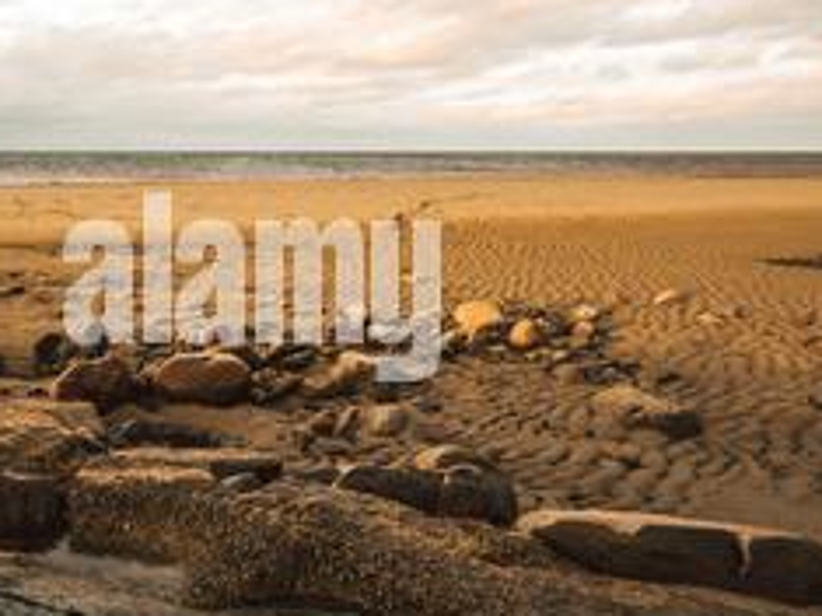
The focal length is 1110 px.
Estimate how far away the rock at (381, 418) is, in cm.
721.9
